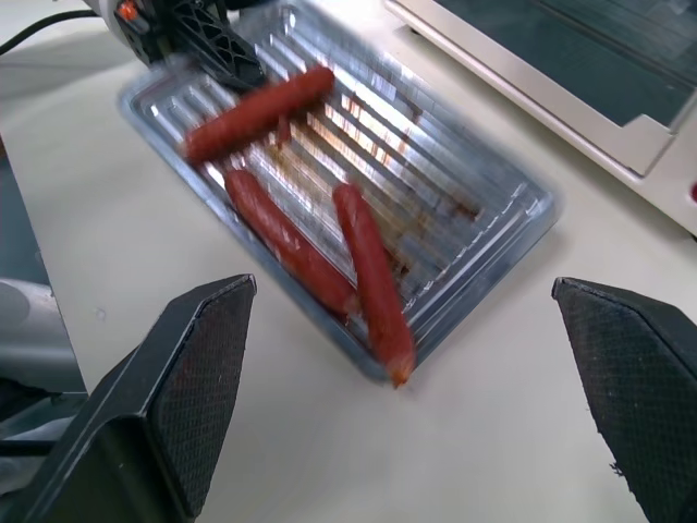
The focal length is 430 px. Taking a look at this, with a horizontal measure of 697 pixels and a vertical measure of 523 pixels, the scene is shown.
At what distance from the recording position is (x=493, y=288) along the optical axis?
0.737ft

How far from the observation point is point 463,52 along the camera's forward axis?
28.1 cm

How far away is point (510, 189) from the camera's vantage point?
26.5cm

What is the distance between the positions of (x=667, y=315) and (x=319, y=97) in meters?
0.254

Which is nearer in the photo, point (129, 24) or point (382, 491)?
point (382, 491)

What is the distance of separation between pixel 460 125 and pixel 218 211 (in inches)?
6.51

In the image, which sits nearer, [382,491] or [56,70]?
[382,491]

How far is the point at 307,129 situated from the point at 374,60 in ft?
0.267

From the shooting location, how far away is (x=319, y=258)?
8.63 inches

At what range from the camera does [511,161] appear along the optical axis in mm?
265

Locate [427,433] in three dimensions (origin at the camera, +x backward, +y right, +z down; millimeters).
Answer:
(-184, 36, 74)

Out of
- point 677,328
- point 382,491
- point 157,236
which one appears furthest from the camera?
point 157,236

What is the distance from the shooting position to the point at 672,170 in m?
0.201

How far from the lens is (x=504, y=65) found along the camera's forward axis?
264mm

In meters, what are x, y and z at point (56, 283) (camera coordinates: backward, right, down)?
(-0.228, -0.154, 0.012)

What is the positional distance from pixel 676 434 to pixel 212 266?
0.669 feet

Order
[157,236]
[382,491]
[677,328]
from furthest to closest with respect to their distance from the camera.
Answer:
1. [157,236]
2. [382,491]
3. [677,328]

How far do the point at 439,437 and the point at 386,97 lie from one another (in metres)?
0.220

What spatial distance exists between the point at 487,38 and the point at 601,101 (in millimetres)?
83

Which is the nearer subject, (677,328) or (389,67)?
(677,328)

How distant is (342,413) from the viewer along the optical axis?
0.187 metres

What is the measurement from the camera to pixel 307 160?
10.53 inches

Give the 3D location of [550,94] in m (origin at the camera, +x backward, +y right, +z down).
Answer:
(-0.248, 0.120, -0.097)
